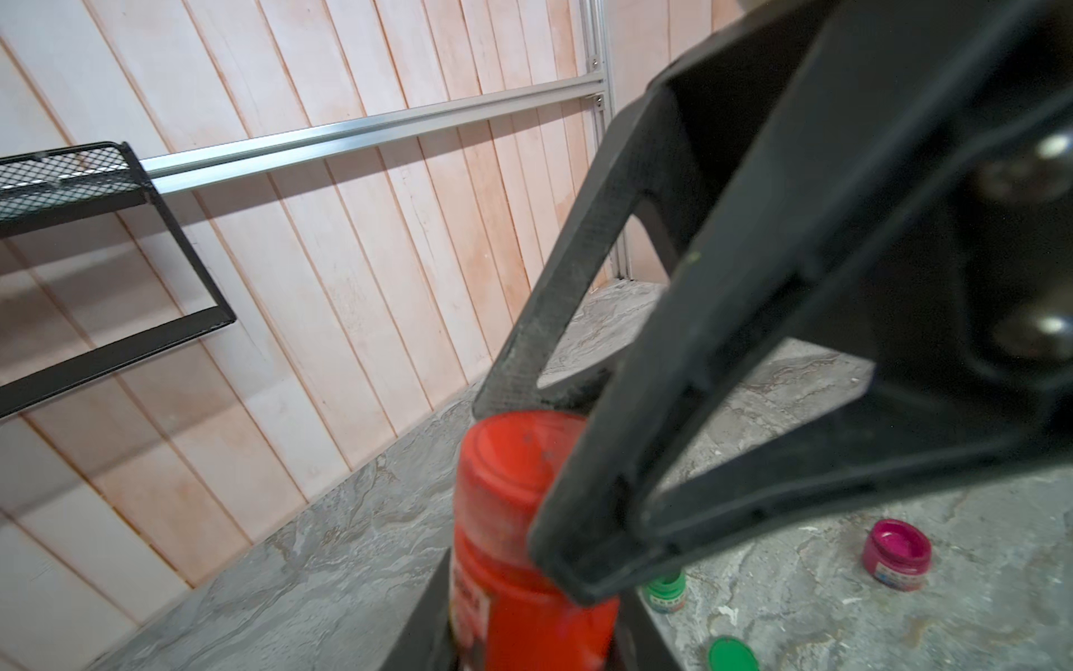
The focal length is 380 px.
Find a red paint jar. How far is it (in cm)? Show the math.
Pixel: (896, 557)
Opposite edges: (887, 585), (908, 524)
Apparent size = √((908 − 887)² + (585 − 524)²) = 65 px
Real size ≈ 4.3 cm
Depth = focal length × real size / apparent size = 380 × 4.3 / 65 = 25.1 cm
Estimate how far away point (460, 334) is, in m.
0.616
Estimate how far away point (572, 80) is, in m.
0.647
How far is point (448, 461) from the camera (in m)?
0.486
